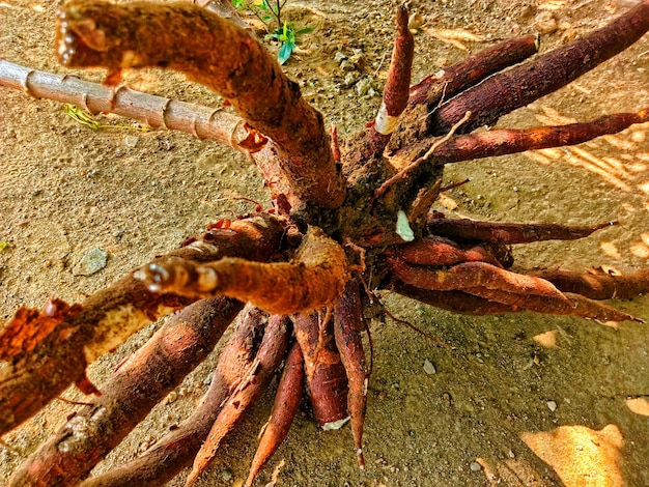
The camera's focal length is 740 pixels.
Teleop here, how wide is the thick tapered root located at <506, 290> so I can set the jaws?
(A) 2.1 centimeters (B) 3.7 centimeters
(B) 3.7 centimeters
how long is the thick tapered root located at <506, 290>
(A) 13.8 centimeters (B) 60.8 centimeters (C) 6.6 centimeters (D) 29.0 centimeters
(D) 29.0 centimeters
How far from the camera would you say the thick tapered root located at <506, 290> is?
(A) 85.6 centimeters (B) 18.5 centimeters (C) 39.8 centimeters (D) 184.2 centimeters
(A) 85.6 centimeters
